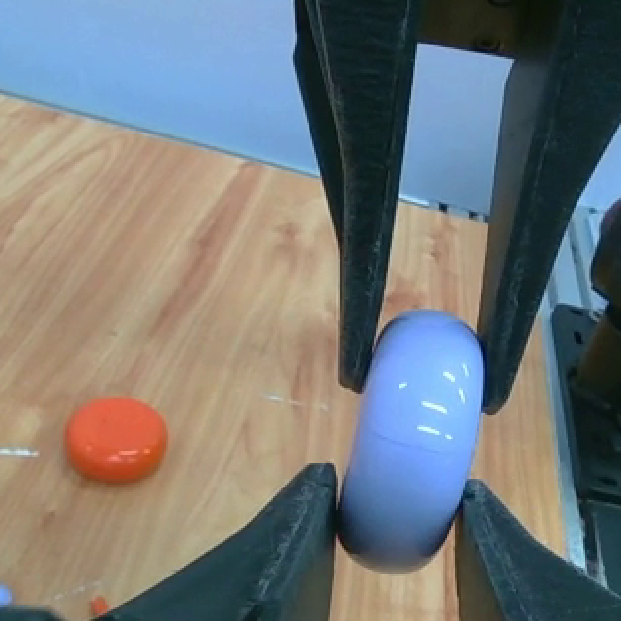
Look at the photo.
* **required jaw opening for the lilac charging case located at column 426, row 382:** 1.9cm
